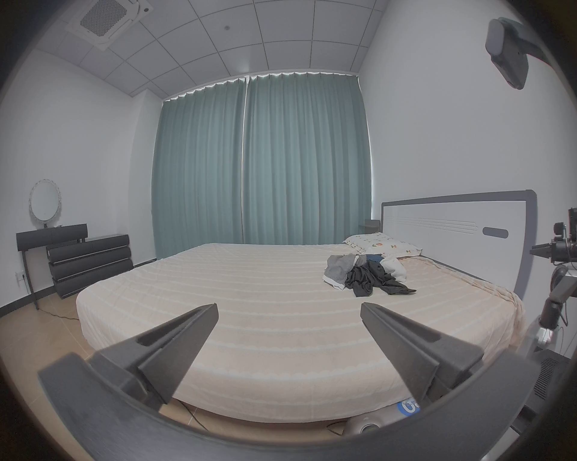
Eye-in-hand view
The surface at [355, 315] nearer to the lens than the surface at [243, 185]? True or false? true
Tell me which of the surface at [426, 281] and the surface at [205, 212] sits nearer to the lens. the surface at [426, 281]
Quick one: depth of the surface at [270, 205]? 198 centimetres
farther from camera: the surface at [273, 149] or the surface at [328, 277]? the surface at [273, 149]
